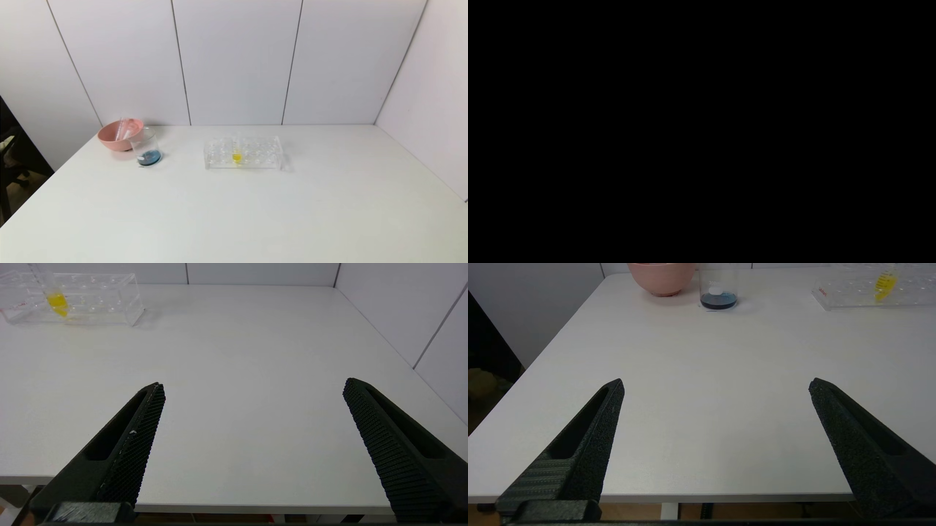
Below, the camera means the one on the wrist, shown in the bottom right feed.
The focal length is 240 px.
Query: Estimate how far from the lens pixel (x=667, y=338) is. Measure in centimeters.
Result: 38.6 cm.
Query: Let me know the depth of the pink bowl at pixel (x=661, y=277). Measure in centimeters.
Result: 45.5 cm.
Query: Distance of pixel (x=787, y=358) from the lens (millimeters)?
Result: 338 mm.
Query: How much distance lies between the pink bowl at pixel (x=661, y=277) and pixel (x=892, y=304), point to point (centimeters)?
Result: 43.1 cm.
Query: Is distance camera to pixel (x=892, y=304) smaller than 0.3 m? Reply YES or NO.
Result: NO.
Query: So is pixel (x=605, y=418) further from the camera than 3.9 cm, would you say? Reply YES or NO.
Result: YES.
